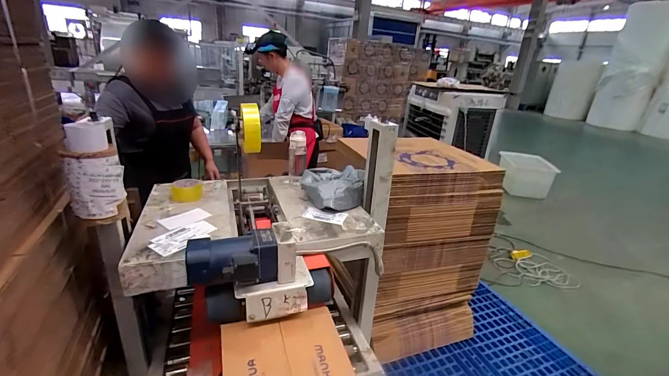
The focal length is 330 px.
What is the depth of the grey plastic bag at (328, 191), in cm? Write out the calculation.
Opposite edges: (301, 187), (363, 187)
Physical size: about 22.1 cm
Size in pixels = 363 - 301 = 62 px
Distance from the camera = focal length * physical size / size in pixels = 330 * 22.1 / 62 = 117.6 cm
